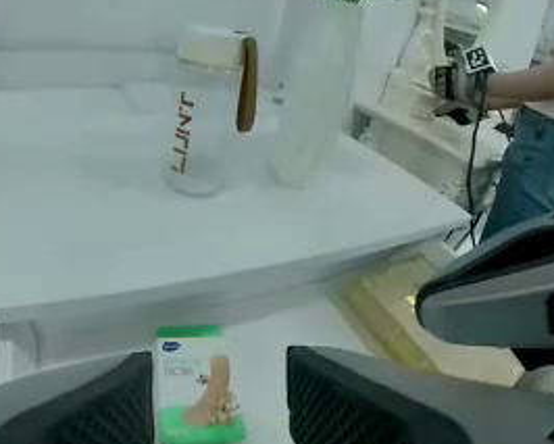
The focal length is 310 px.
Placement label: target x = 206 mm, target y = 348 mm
Question: Who's farther from the camera here, point (28, 182) or point (398, 32)? Return JSON.
Answer: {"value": "point (398, 32)"}

Question: From the viewpoint of this shot, is point (134, 138) under 800 millimeters away? Return JSON.
Answer: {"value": true}

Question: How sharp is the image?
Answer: Slightly blurry and soft

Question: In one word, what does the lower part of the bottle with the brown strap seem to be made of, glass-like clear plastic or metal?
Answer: Plastic

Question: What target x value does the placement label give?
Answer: 206 mm

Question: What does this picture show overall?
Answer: A gripper's dark jaws reach toward a green and white packet below a white tabletop holding two bottles, with a person's arm at the right.

Question: How far into the scene is point (223, 190), counting from the camera? Answer in mm. Return JSON.
Answer: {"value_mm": 335}

Question: Which one is more in the foreground, the packet at (198, 390) or point (432, 46)? Return JSON.
Answer: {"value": "packet at (198, 390)"}

